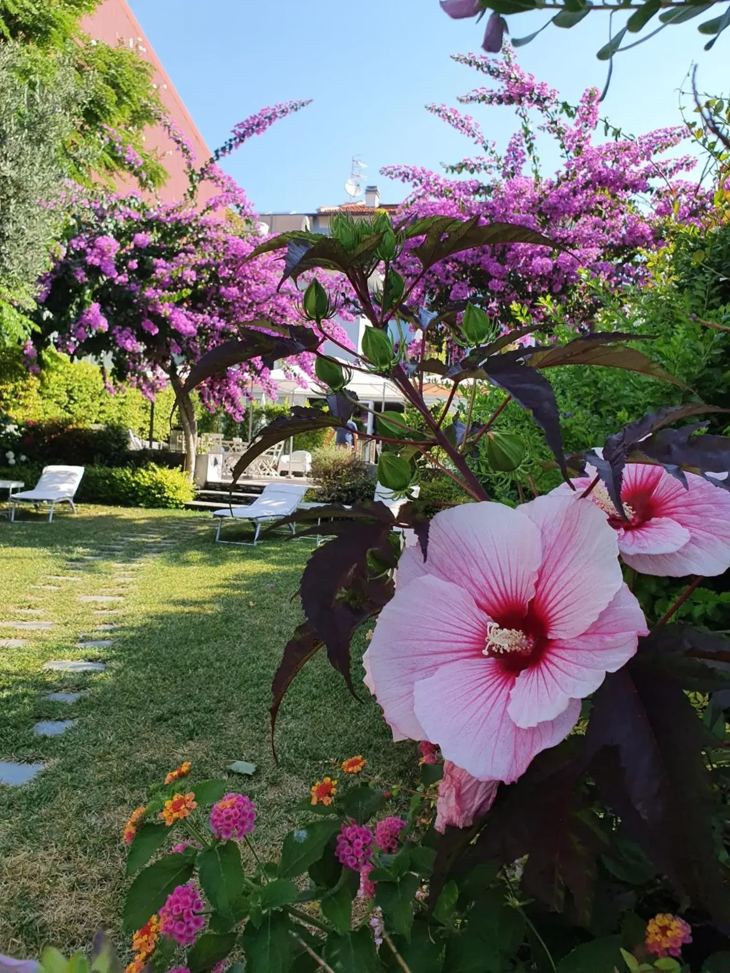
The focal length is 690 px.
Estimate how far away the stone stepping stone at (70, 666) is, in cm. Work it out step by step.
Opposite edges: (44, 665), (105, 667)
Real span ~ 36.1 cm
Apparent span = sqrt((105 - 44)**2 + (667 - 665)**2) = 61 px
Distance from the camera = focal length * real span / apparent span = 690 * 36.1 / 61 = 408.3 cm
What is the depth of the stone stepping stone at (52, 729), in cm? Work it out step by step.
Opposite edges: (33, 727), (71, 726)
Real span ~ 17.9 cm
Apparent span = sqrt((71 - 33)**2 + (727 - 726)**2) = 38 px
Distance from the camera = focal length * real span / apparent span = 690 * 17.9 / 38 = 325.0 cm
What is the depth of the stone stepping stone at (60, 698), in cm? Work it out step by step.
Opposite edges: (45, 697), (79, 698)
Real span ~ 17.5 cm
Apparent span = sqrt((79 - 45)**2 + (698 - 697)**2) = 34 px
Distance from the camera = focal length * real span / apparent span = 690 * 17.5 / 34 = 355.1 cm
